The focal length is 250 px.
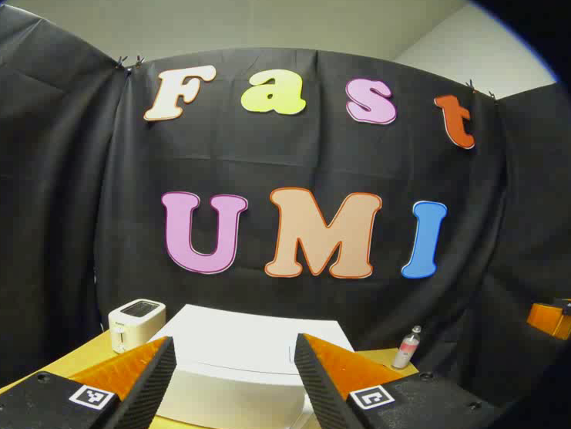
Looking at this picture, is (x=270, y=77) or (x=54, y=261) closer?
(x=54, y=261)

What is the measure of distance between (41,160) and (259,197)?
0.764 metres

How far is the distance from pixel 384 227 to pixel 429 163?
1.098ft

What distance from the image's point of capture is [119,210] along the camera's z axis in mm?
789

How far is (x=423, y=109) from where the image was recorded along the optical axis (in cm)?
81.2

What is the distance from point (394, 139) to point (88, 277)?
52.23 inches

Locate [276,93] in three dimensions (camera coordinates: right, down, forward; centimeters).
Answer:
(-1.2, -51.6, 83.2)

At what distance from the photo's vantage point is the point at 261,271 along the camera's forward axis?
74.0 centimetres

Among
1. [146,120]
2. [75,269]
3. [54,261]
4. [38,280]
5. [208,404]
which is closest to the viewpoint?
[208,404]

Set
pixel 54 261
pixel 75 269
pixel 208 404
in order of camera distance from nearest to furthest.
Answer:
pixel 208 404
pixel 54 261
pixel 75 269

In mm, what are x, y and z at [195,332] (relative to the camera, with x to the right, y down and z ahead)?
(-166, 263, 405)

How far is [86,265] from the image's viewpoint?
0.729m

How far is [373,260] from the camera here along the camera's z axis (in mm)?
737

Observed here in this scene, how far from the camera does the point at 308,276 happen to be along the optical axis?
729 mm

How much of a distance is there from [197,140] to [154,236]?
0.432 m

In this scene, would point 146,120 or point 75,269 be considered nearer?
point 75,269

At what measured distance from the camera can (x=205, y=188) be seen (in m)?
0.793

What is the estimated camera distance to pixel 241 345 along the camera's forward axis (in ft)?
1.280

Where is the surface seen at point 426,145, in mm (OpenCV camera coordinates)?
(545, -294, 789)

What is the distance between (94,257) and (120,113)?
73.3 cm

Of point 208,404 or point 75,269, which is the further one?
point 75,269

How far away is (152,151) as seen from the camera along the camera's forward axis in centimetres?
81.7

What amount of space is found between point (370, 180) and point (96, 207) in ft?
3.451
